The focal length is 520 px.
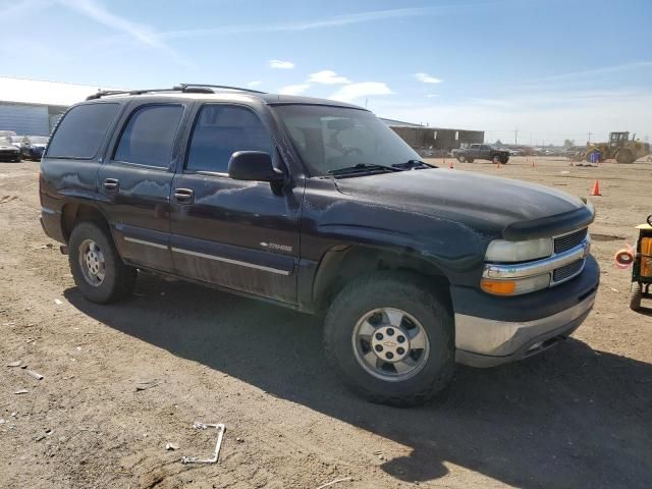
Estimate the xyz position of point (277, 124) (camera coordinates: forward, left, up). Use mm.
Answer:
(3779, 350, 866)

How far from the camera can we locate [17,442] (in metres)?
2.89

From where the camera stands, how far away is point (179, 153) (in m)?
4.24

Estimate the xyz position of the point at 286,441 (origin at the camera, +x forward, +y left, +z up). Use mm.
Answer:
(2957, 222, -1116)

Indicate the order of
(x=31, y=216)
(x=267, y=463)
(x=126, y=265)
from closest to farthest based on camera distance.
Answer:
(x=267, y=463) → (x=126, y=265) → (x=31, y=216)

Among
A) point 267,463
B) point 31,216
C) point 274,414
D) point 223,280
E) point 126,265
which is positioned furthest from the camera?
point 31,216

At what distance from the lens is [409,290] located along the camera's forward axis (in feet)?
10.4

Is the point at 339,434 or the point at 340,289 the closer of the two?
the point at 339,434

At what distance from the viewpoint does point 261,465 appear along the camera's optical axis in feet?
8.93

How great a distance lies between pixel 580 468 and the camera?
2.76 meters

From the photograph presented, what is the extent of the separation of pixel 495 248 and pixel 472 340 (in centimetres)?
55

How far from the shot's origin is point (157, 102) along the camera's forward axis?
458cm

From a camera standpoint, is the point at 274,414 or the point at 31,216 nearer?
the point at 274,414

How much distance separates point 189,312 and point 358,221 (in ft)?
8.12

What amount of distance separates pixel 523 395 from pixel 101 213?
13.0 feet

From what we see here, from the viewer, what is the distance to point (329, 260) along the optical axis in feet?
11.4

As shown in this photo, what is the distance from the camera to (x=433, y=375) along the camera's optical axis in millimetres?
3172

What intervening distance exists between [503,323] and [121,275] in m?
3.62

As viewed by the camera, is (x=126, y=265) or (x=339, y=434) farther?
(x=126, y=265)

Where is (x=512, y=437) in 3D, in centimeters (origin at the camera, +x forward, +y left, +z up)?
(305, -109, -113)

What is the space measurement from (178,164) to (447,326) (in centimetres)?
249

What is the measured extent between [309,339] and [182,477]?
193 centimetres

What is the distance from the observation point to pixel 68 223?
214 inches
